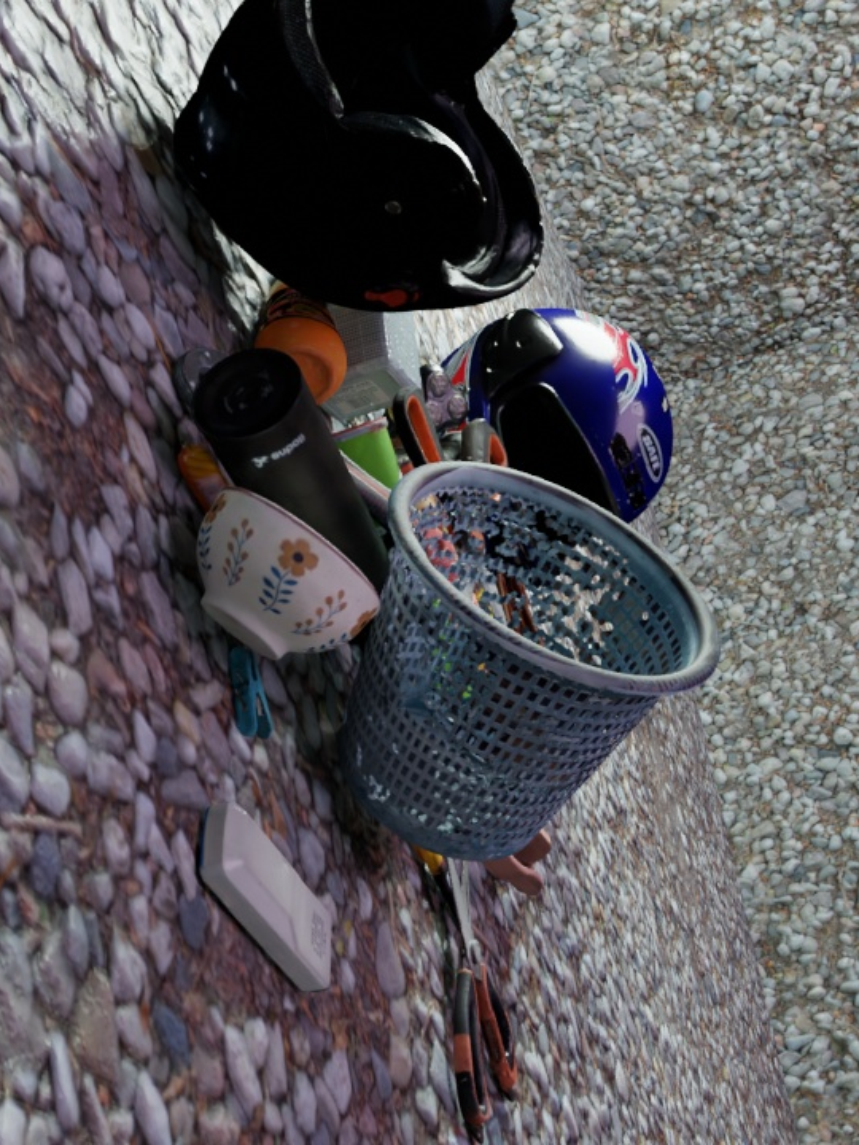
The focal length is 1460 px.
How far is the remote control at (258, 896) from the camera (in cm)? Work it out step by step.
Edge pixels: (203, 822), (330, 983)
True size across the view: about 11.0 cm
Apparent size = sqrt((330 - 203)^2 + (983 - 822)^2) = 205 px
Distance = focal length * true size / apparent size = 1460 * 11.0 / 205 = 78.3 cm
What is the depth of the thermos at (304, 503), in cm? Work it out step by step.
Edge pixels: (269, 348), (284, 656)
True size across the view: about 19.7 cm
Apparent size = sqrt((284 - 269)^2 + (656 - 348)^2) = 308 px
Distance = focal length * true size / apparent size = 1460 * 19.7 / 308 = 93.4 cm
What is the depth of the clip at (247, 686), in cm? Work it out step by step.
Edge pixels: (237, 645), (256, 738)
True size across the view: about 5.6 cm
Apparent size = sqrt((256 - 237)^2 + (738 - 645)^2) = 95 px
Distance = focal length * true size / apparent size = 1460 * 5.6 / 95 = 86.1 cm
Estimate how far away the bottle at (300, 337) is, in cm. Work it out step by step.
Edge pixels: (263, 304), (345, 375)
True size across the view: about 8.0 cm
Apparent size = sqrt((345 - 263)^2 + (375 - 304)^2) = 108 px
Distance = focal length * true size / apparent size = 1460 * 8.0 / 108 = 108.1 cm
